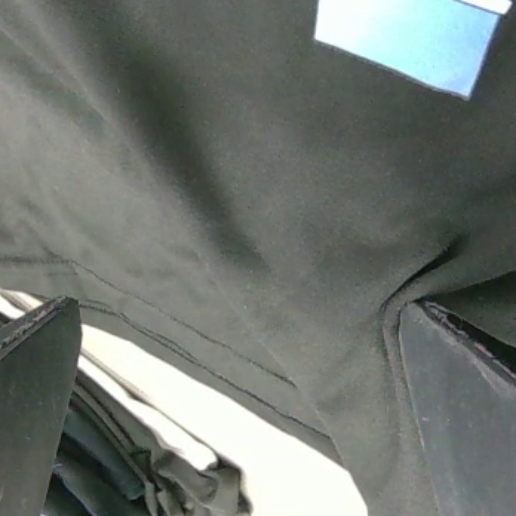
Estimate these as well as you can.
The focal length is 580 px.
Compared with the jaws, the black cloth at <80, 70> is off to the left.
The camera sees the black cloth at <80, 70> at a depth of 13.5 centimetres.
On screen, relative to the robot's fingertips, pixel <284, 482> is lower.
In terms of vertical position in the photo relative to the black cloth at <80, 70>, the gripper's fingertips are further down.
